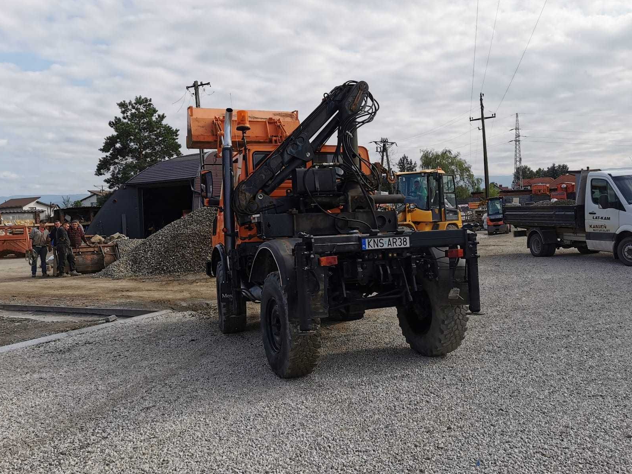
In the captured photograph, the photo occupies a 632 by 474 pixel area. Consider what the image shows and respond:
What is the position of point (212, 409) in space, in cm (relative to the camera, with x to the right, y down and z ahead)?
(-86, 143, 449)

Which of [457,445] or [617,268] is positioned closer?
[457,445]

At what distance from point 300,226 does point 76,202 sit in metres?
53.5

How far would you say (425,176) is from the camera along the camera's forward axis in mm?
16300

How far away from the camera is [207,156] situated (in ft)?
27.9

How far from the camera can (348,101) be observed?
239 inches

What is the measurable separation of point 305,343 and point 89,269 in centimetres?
1535

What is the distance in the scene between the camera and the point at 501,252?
693 inches

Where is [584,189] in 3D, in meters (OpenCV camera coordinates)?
(6.77, -1.19, 13.52)

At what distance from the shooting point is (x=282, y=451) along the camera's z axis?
365cm

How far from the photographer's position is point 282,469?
134 inches

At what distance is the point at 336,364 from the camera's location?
18.7 feet

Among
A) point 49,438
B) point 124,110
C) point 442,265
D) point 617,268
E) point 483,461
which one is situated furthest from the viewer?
point 124,110

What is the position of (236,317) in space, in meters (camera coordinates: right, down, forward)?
(-1.09, 1.11, 7.41)

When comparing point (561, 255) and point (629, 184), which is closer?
point (629, 184)

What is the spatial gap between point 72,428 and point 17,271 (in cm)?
1870

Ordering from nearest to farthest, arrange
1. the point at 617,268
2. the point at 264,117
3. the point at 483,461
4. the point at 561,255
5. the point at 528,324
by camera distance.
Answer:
1. the point at 483,461
2. the point at 528,324
3. the point at 264,117
4. the point at 617,268
5. the point at 561,255

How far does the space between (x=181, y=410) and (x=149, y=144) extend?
161ft

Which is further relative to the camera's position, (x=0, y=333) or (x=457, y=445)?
(x=0, y=333)

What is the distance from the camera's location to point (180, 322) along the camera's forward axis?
340 inches

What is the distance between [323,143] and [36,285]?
41.3ft

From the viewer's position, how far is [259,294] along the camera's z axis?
6.11 meters

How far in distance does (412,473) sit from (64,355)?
4.96 m
